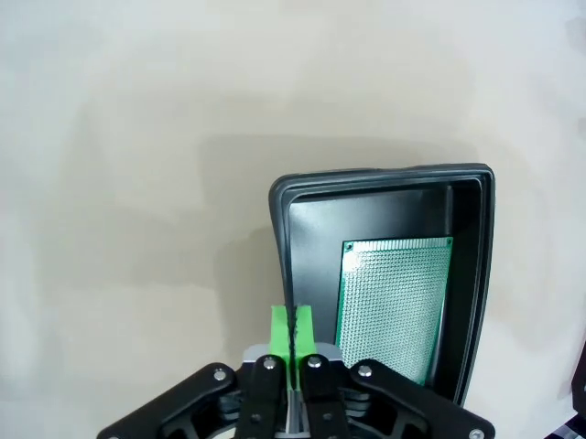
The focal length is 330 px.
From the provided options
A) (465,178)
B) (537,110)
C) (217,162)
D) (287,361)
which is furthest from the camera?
(537,110)

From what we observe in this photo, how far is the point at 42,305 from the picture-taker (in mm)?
175

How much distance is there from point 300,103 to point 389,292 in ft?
0.389

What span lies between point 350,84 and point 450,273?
0.424ft

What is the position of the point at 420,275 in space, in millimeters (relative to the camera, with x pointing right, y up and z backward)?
(75, -30, -184)

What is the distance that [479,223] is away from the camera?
165mm

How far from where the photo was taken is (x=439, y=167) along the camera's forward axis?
15.0 centimetres

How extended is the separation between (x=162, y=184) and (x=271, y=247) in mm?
72

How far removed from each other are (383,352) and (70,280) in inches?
7.99

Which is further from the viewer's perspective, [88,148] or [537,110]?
[537,110]

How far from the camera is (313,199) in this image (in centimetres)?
15.9

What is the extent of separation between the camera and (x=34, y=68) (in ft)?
0.489

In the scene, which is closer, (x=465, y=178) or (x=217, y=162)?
(x=465, y=178)

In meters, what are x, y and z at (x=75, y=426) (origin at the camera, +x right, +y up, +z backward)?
(-0.180, -0.168, -0.193)

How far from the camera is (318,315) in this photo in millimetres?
173

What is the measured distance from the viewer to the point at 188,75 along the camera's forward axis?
0.167 meters

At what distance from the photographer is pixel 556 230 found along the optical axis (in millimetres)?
222

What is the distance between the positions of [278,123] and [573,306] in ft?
1.100

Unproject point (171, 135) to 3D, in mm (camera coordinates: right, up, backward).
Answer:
(-68, 49, -172)

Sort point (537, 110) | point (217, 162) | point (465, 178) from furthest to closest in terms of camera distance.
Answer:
point (537, 110), point (217, 162), point (465, 178)

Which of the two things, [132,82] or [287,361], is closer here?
[287,361]

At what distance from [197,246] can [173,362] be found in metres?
0.082

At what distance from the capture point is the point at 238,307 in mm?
194
